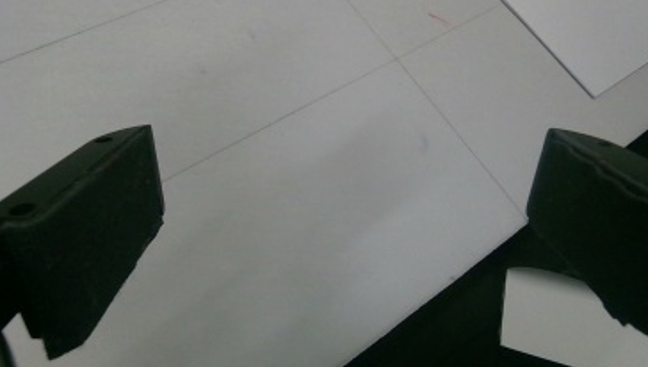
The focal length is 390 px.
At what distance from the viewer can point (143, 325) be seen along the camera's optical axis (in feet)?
0.49

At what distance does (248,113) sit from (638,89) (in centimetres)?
22.5

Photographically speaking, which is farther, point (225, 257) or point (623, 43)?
point (623, 43)

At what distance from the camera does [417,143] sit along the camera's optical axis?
194mm

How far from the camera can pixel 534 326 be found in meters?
0.17

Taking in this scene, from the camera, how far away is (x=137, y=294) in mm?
153

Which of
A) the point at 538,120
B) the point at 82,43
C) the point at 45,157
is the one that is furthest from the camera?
the point at 538,120

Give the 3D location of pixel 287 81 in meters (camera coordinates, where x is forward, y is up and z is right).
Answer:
(0.196, 0.052, -0.019)

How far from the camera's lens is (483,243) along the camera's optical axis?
181 mm

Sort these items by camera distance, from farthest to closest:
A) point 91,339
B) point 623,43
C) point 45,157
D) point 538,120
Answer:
point 623,43, point 538,120, point 45,157, point 91,339

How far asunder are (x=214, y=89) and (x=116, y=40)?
0.06 metres

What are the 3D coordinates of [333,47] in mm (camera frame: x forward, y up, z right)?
(207, 73, 5)

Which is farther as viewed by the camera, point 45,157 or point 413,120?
point 413,120

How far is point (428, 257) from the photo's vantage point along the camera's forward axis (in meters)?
0.17

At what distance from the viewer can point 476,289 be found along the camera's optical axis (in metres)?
0.17

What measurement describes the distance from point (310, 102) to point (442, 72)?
76mm

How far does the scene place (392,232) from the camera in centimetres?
17.6

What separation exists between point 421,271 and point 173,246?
0.351 feet

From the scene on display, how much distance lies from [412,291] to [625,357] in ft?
0.32

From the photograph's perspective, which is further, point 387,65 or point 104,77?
point 387,65

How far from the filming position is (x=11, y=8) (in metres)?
0.19

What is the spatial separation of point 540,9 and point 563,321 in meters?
0.18

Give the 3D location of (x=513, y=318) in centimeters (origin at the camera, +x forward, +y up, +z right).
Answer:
(16.9, -5.8, 8.2)
